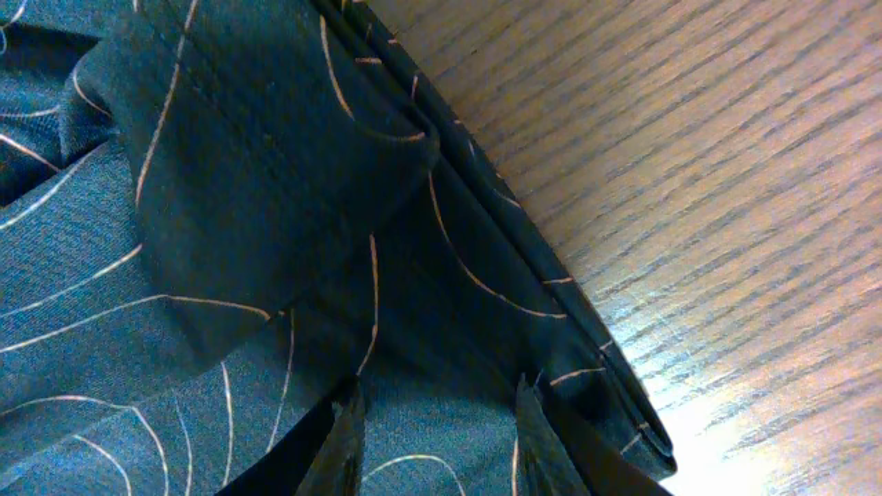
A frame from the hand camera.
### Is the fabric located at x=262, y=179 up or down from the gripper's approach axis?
It's up.

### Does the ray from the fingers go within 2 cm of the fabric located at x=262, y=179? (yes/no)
no

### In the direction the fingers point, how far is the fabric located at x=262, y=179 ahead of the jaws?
0.5 in from the fingertips.

